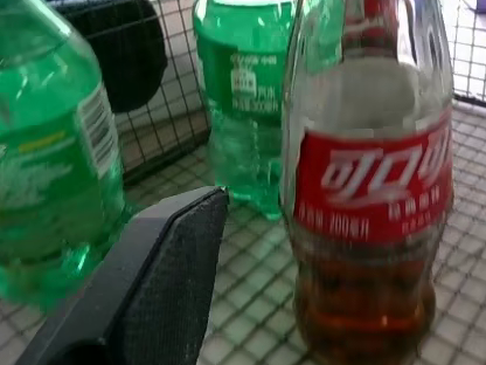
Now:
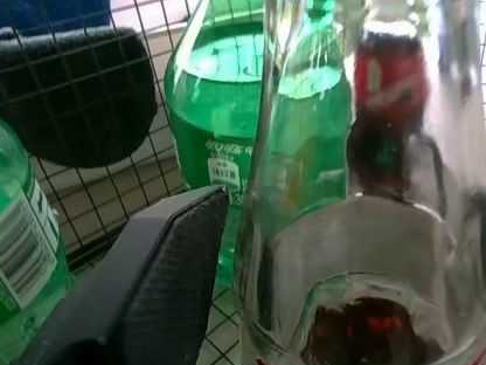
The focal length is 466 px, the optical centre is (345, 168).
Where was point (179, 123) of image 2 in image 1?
[205, 45]
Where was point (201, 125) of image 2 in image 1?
[226, 42]
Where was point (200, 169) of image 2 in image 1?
[223, 80]
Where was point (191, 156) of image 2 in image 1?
[215, 73]
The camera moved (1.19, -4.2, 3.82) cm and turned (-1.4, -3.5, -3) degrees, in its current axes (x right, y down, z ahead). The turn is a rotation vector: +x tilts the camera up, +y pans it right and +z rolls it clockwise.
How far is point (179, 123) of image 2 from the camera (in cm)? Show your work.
In image 1: (205, 45)
Lens distortion: small
Corrected for the turn = (205, 45) rotated by (1.4, 3.5, 3) degrees = (241, 28)
Shift in y = 28 - 123 = -95 px
Pixels from centre = 28 - 168 = -140 px
Depth = (focal length * move down - pixels from centre * move ahead) / shift = (466 * (-4.2) - (-140) * 3.82) / (-95) = (-1957.2 - (-534.8)) / (-95) = -1422.4 / (-95) = 15.0 cm
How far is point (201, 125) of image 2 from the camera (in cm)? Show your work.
In image 1: (226, 42)
Lens distortion: small
Corrected for the turn = (226, 42) rotated by (1.4, 3.5, 3) degrees = (262, 26)
Shift in y = 26 - 125 = -99 px
Pixels from centre = 26 - 168 = -142 px
Depth = (focal length * move down - pixels from centre * move ahead) / shift = (466 * (-4.2) - (-142) * 3.82) / (-99) = (-1957.2 - (-542.44)) / (-99) = -1414.76 / (-99) = 14.3 cm
